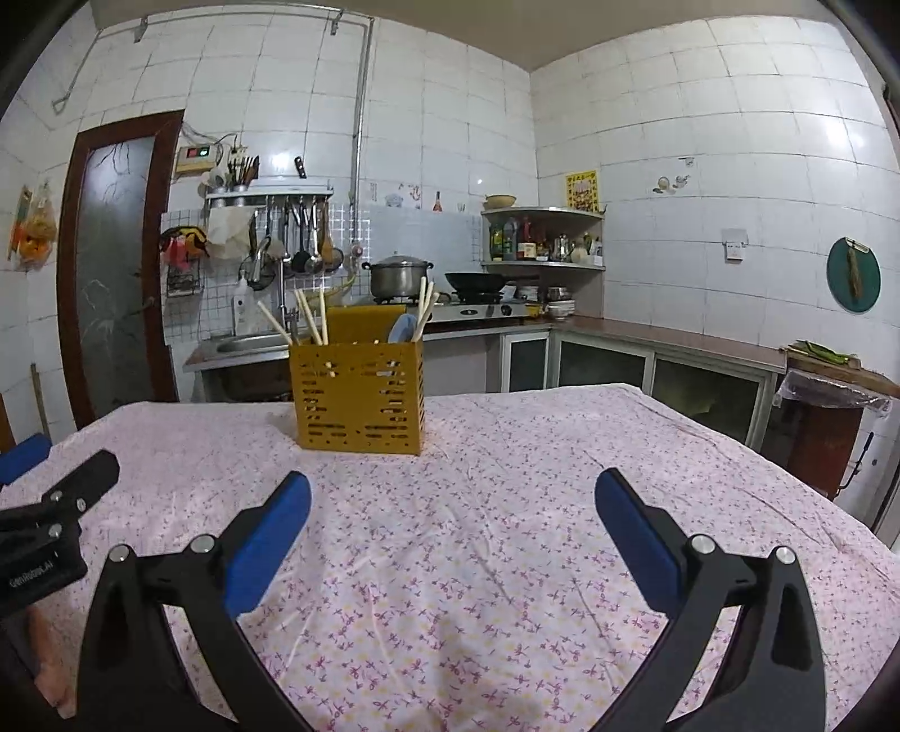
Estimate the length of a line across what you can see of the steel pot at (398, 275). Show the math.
Actual size ≈ 23.7 cm
Edges: (370, 279), (426, 275)
Size in pixels = sqrt((426 - 370)^2 + (279 - 275)^2) = 56 px
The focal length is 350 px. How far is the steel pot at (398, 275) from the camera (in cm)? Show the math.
Depth = focal length * actual size / size in pixels = 350 * 23.7 / 56 = 148.1 cm
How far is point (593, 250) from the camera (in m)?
1.869
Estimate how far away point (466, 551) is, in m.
0.237
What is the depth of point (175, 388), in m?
1.230
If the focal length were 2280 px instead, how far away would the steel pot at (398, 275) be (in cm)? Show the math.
Depth = focal length * actual size / size in pixels = 2280 * 23.7 / 56 = 964.9 cm
